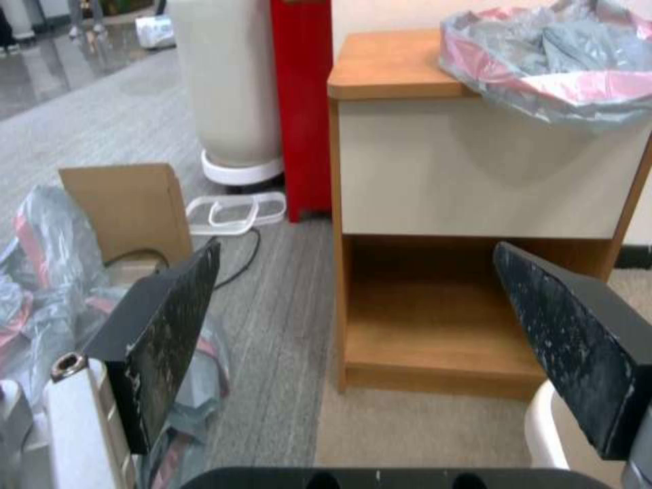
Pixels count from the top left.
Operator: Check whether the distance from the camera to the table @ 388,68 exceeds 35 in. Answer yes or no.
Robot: No
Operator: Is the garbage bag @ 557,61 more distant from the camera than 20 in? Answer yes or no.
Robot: No
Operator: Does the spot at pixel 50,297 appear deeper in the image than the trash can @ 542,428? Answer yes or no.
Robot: Yes
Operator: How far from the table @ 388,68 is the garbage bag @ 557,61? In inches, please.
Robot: 7.3 in
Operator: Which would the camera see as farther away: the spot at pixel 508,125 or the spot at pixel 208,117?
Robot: The spot at pixel 208,117
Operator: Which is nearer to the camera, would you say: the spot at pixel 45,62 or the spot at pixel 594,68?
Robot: The spot at pixel 594,68
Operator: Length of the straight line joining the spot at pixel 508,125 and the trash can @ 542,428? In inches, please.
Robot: 9.8 in
